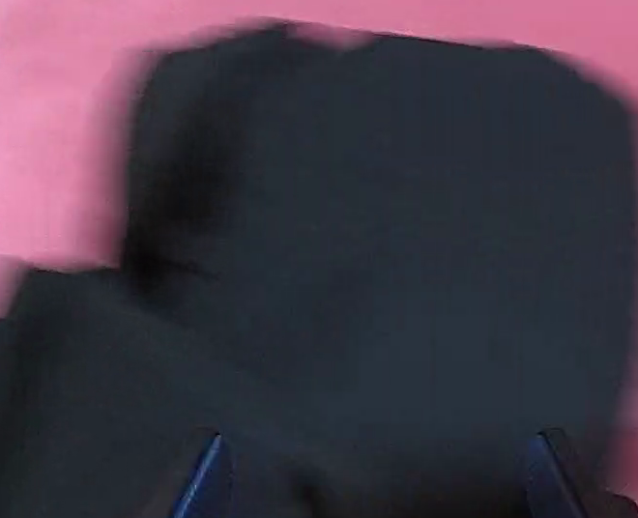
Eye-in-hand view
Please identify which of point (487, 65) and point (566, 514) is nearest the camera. Point (566, 514).
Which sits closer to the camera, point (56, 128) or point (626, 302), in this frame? Point (626, 302).
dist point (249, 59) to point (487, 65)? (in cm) Approximately 11.6 cm.
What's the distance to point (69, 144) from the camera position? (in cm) Approximately 40.7 cm.
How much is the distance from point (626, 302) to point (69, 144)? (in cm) Approximately 37.9 cm.
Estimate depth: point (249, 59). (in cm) Approximately 28.4 cm.
